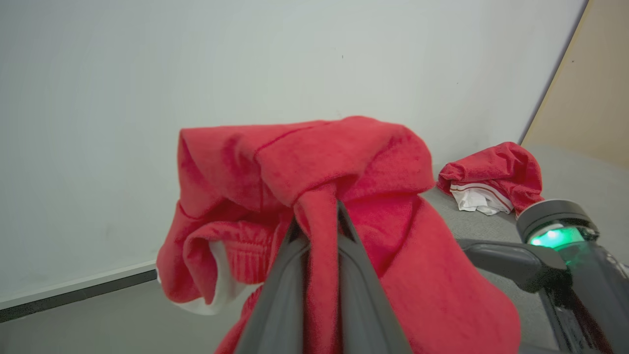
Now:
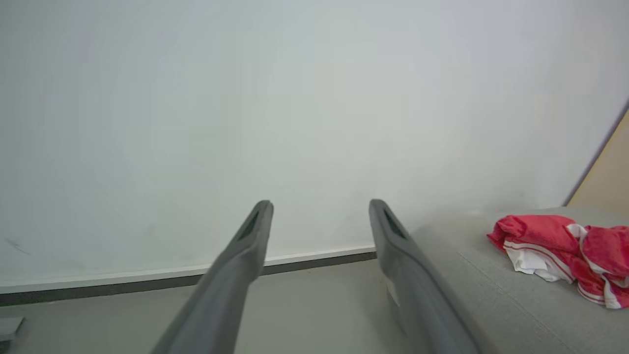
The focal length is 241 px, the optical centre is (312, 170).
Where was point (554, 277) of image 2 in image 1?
[493, 210]
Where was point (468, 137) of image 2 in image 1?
[417, 95]
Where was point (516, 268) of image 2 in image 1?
[460, 208]
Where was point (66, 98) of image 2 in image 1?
out of view
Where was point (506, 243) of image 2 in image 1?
[452, 187]
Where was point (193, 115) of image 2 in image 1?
[128, 105]
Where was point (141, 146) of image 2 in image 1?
[78, 145]
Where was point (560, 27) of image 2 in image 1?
out of view
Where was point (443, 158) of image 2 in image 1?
[395, 118]
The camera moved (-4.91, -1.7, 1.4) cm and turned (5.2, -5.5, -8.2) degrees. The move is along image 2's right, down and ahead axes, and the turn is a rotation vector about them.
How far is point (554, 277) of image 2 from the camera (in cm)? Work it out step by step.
In image 1: (493, 210)
Lens distortion: too large to triangulate
Estimated depth ≈ 40.2 cm
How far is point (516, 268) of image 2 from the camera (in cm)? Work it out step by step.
In image 1: (460, 208)
Lens distortion: too large to triangulate
Estimated depth ≈ 42.7 cm
